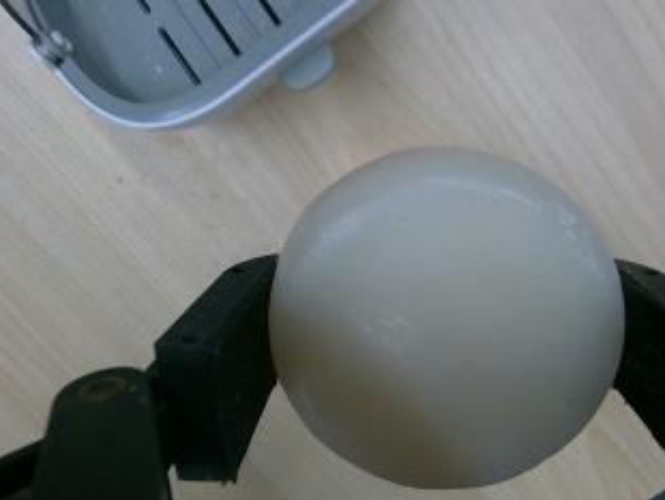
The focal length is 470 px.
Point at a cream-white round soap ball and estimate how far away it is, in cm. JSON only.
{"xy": [447, 299], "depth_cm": 7.6}
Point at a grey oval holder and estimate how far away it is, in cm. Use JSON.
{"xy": [164, 61], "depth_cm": 16.6}
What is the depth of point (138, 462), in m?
0.052
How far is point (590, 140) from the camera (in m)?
0.203
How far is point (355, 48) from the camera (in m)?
0.189
